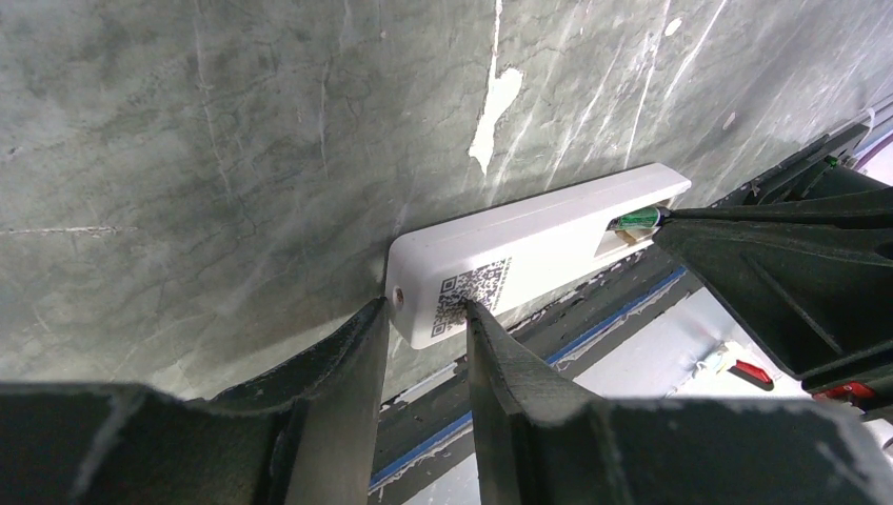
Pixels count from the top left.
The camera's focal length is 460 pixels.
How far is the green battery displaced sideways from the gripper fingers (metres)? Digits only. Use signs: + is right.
0.091
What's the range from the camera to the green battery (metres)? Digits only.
0.192
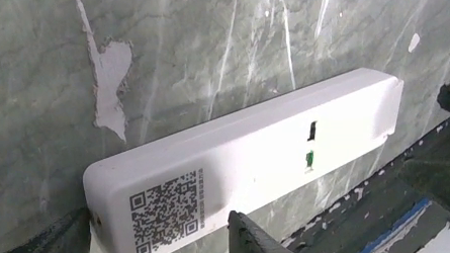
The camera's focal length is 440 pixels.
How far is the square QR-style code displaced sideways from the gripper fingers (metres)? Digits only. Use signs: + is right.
0.003
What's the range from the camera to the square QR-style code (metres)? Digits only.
0.143
